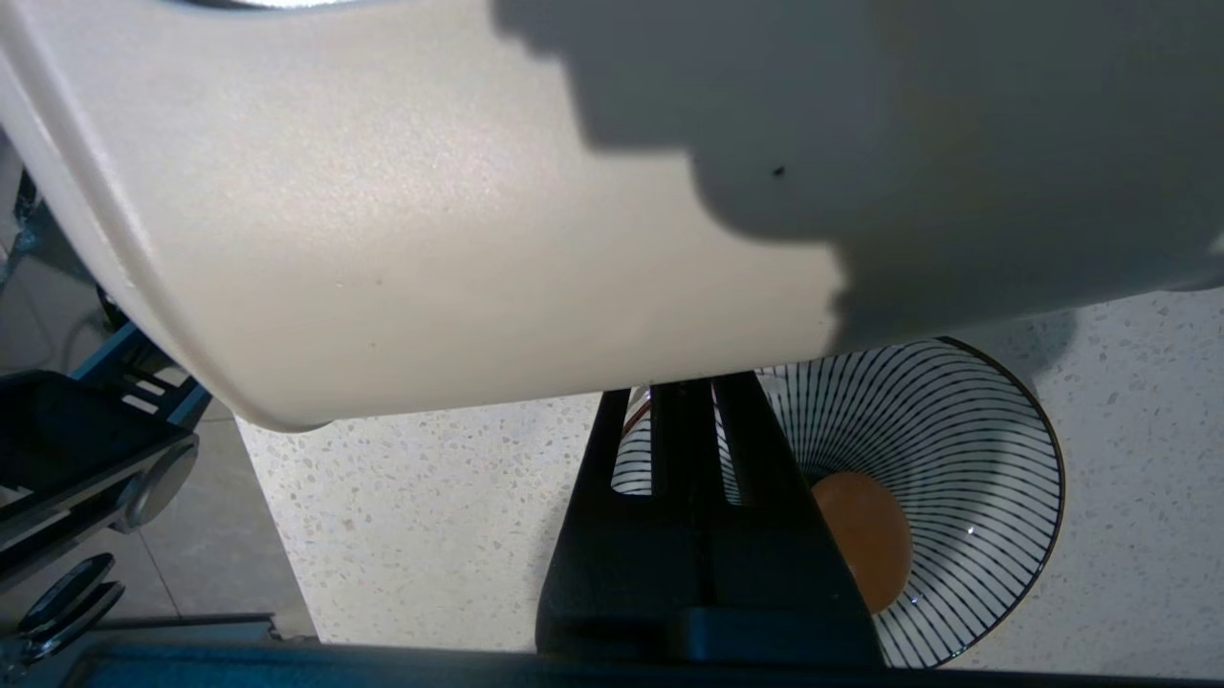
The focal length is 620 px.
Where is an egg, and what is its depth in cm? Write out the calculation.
Pixel: (864, 517)
Endpoints: (842, 472), (901, 591)
Apparent size = sqrt((901 - 842)^2 + (591 - 472)^2) = 133 px
Physical size: about 4.7 cm
Distance from the camera = focal length * physical size / apparent size = 620 * 4.7 / 133 = 21.9 cm
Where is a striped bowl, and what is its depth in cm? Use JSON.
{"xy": [911, 414], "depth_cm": 23.9}
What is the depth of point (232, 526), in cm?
120.3
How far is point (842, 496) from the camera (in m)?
0.23
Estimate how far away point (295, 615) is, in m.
1.28
